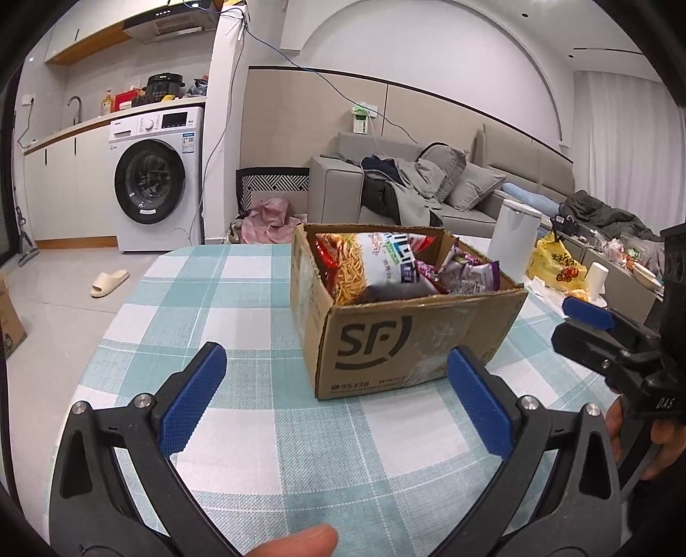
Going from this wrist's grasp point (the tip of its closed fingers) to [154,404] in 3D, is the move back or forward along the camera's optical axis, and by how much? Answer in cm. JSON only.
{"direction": "back", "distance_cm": 7.1}

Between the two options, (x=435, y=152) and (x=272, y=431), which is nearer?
(x=272, y=431)

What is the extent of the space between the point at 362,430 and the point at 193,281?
13.53 inches

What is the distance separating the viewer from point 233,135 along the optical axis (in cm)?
156.5

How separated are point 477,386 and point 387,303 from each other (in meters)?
0.112

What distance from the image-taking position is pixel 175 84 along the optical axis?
51.18 inches

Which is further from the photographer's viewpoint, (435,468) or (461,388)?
(435,468)

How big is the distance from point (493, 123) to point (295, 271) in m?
2.861

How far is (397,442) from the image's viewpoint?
7.67 inches

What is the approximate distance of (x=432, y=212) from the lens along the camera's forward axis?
61.58 inches

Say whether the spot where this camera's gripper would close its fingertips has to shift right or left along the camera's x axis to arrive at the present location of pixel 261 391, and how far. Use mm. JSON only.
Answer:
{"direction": "left", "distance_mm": 73}

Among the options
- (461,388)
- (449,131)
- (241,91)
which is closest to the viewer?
(461,388)

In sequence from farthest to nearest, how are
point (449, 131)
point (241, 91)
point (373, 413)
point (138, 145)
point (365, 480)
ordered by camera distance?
point (449, 131) → point (241, 91) → point (138, 145) → point (373, 413) → point (365, 480)

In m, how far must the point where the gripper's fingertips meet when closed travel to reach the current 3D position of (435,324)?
0.115

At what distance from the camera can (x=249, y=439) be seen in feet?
0.598

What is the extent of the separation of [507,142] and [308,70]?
207.5 centimetres

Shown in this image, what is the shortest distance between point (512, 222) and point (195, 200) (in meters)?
1.655

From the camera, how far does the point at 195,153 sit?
4.334 feet

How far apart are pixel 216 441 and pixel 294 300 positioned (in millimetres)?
189

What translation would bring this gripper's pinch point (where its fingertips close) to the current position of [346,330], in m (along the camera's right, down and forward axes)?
(0.008, 0.009, 0.056)

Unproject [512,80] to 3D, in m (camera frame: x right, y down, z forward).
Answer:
(1.945, -2.072, 1.832)

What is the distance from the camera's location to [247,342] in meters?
0.291

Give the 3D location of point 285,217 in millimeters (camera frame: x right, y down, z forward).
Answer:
(-401, -417, 2079)

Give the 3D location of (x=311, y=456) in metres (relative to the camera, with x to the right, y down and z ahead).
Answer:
(-0.020, 0.155, 0.177)

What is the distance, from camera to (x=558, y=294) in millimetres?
687

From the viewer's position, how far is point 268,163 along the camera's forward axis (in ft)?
6.667

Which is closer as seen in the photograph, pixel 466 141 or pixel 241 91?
pixel 241 91
